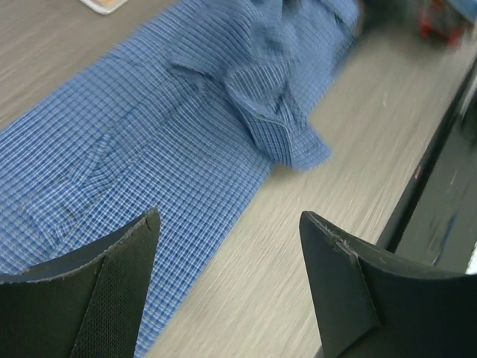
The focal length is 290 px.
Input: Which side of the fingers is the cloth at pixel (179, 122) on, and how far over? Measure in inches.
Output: 2.6 inches to the left
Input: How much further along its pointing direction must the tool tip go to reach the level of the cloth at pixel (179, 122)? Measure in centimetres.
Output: 20.2 centimetres
